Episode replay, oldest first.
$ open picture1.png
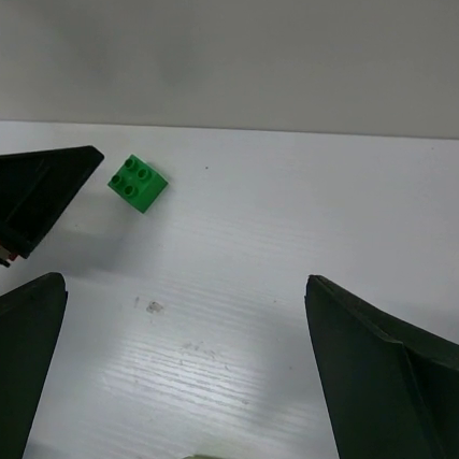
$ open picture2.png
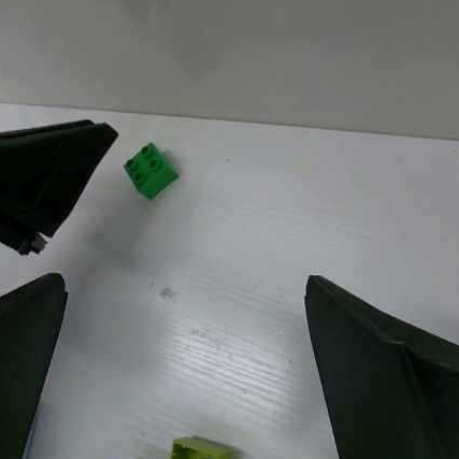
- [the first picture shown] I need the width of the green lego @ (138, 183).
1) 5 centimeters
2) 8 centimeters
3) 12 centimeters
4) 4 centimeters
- 4)
